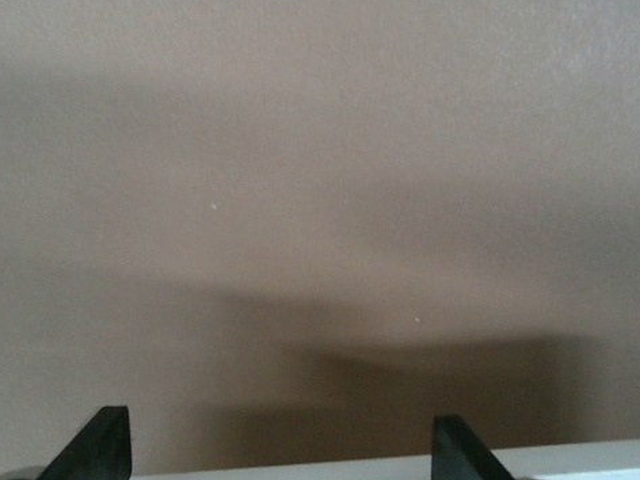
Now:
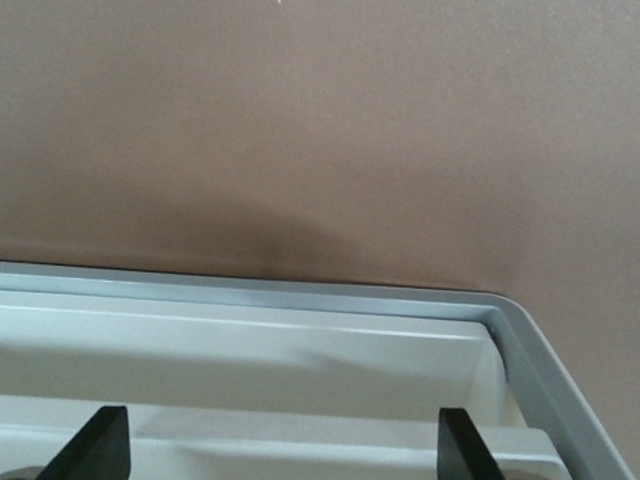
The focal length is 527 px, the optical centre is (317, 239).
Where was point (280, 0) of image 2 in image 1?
[418, 321]
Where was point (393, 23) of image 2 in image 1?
[515, 321]
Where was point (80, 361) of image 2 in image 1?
out of view
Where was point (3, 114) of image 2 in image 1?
[190, 437]
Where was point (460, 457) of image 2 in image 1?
on the gripper
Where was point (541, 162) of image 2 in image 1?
out of view
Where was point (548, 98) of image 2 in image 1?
out of view
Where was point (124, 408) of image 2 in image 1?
on the gripper
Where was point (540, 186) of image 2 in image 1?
out of view
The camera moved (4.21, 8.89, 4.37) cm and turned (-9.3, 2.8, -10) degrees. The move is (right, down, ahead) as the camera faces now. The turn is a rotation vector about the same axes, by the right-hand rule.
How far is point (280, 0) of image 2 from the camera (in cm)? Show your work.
Match in image 1: (418, 321)
Lens distortion: small
Corrected for the turn = (418, 321) rotated by (9.3, -2.8, 10) degrees = (382, 249)
Disparity in y = 249 − 0 = 249 px
Pixels from centre = 249 − 239 = 10 px
Depth = (focal length × move down − pixels from centre × move ahead) ÷ disparity = (527 × 8.89 − 10 × 4.37) ÷ 249 = (4685.03 − 43.7) ÷ 249 = 4641.33 ÷ 249 = 18.6 cm
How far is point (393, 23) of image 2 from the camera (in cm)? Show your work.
Match in image 1: (515, 321)
Lens distortion: small
Corrected for the turn = (515, 321) rotated by (9.3, -2.8, 10) degrees = (474, 264)
Disparity in y = 264 − 23 = 241 px
Pixels from centre = 264 − 239 = 25 px
Depth = (focal length × move down − pixels from centre × move ahead) ÷ disparity = (527 × 8.89 − 25 × 4.37) ÷ 241 = (4685.03 − 109.25) ÷ 241 = 4575.78 ÷ 241 = 19.0 cm
